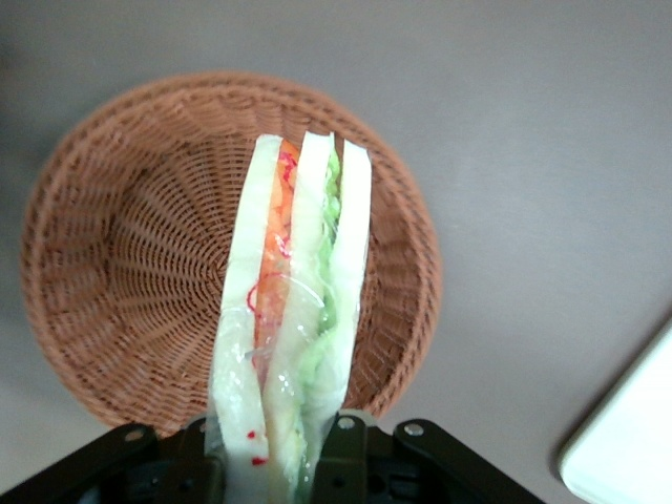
Operator: From the camera, how far is the basket at pixel 126,264?
(A) 65 cm
(B) 32 cm
Robot: B
Operator: If I'm looking through this camera, how far away is the sandwich at pixel 295,303?
(A) 12 cm
(B) 6 cm
Robot: A
Operator: I'm trying to tell which is farther from the camera, the surface at 602,195 or the surface at 372,434.
(A) the surface at 372,434
(B) the surface at 602,195
Robot: B
Operator: depth from camera for the surface at 499,423
(A) 79 cm
(B) 163 cm
(C) 38 cm
Robot: C
Operator: what is distance of the surface at 616,17 to the camera
(A) 30 cm
(B) 65 cm
Robot: A
Operator: is the surface at 445,285 nearer to camera compared to the surface at 454,476
(A) No
(B) Yes
Robot: A
Operator: how far away is the basket at pixel 126,264 from the sandwich at pixel 295,303
(A) 25 cm
(B) 14 cm
(C) 8 cm
Robot: A
Operator: How far away from the viewer does the surface at 458,332 sit?
(A) 20 cm
(B) 63 cm
(C) 111 cm
(D) 36 cm
Robot: D
